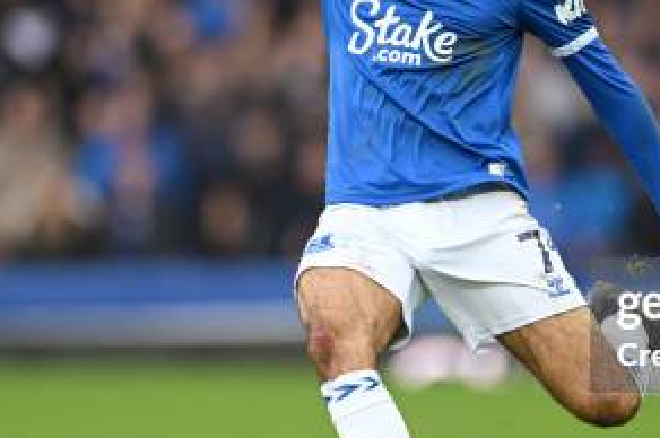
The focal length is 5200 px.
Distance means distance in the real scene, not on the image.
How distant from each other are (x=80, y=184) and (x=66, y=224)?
58 centimetres

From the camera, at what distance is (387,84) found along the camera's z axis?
17029 millimetres

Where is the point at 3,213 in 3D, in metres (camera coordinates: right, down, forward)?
(-2.68, -0.05, 42.77)

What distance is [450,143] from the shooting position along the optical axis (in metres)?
17.0

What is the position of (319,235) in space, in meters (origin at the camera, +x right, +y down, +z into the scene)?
(-0.03, 0.06, 16.95)

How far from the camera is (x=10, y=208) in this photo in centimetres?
4277

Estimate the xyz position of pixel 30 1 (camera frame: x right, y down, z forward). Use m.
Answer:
(-2.60, -1.89, 45.16)

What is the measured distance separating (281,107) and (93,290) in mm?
2165

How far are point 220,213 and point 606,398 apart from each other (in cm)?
2564

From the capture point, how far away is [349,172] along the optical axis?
17.1 metres

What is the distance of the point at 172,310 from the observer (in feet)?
142

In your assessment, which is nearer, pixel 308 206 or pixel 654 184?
pixel 654 184

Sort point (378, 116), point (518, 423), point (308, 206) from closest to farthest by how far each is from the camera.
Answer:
1. point (378, 116)
2. point (518, 423)
3. point (308, 206)

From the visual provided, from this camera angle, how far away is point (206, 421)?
3498 cm

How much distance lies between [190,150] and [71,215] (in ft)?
3.68

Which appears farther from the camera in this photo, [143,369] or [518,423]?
[143,369]

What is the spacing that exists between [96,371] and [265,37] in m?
3.21

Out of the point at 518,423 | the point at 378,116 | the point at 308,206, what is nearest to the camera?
the point at 378,116

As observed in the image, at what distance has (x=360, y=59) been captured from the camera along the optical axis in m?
17.1

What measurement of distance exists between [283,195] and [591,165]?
255 centimetres

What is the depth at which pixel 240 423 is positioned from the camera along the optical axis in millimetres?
34604

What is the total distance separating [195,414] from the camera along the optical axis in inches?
1421

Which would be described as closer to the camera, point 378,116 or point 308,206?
point 378,116
